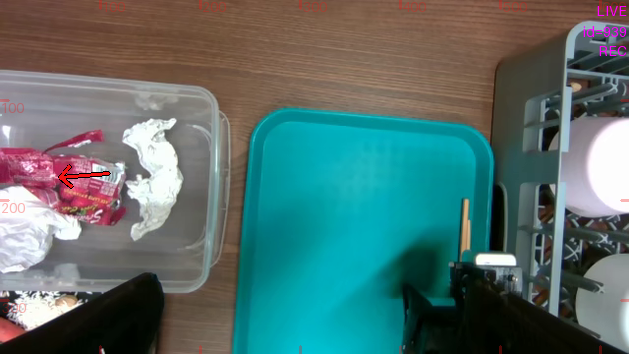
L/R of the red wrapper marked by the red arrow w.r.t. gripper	Left.
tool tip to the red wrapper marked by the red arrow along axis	23.8 centimeters.
